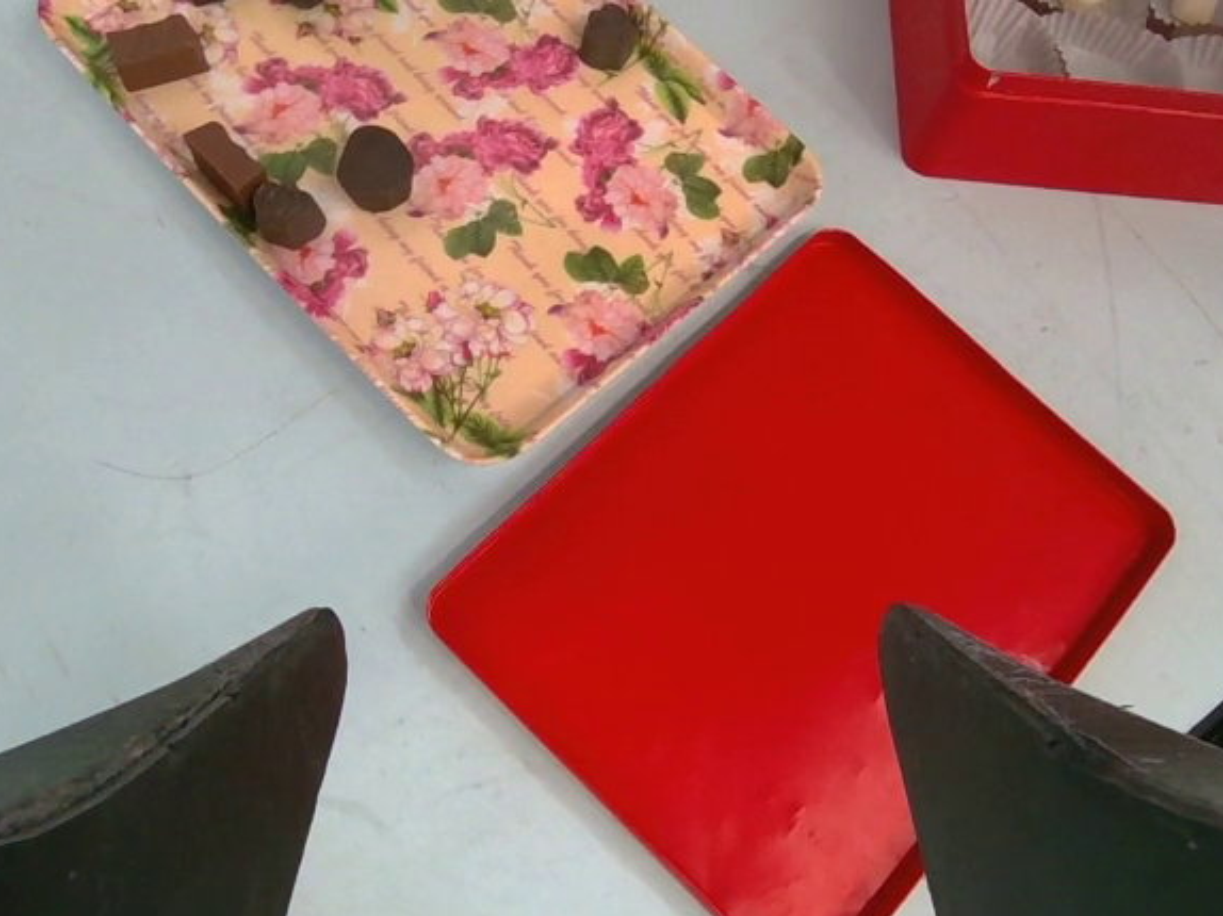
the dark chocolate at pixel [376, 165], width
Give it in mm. 33 mm, roughly.
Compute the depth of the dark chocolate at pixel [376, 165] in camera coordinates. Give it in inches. It's roughly 14.7 in from the lens.
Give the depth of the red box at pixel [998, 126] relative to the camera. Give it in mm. 394 mm, roughly.
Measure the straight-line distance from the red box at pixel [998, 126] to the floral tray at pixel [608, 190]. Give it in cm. Best guess: 17.1 cm.
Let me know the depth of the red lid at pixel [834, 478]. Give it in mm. About 379 mm from the camera.
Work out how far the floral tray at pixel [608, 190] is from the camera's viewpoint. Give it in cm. That's 40.4 cm.
